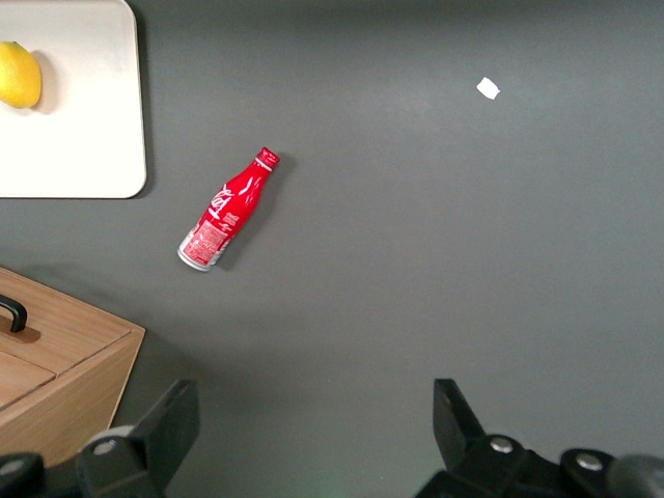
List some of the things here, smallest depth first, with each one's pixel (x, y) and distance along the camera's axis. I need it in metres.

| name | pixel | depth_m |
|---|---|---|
| wooden box | [63, 377] | 0.447 |
| red bottle | [228, 211] | 0.528 |
| small white paper piece | [486, 86] | 0.541 |
| white tray | [83, 138] | 0.559 |

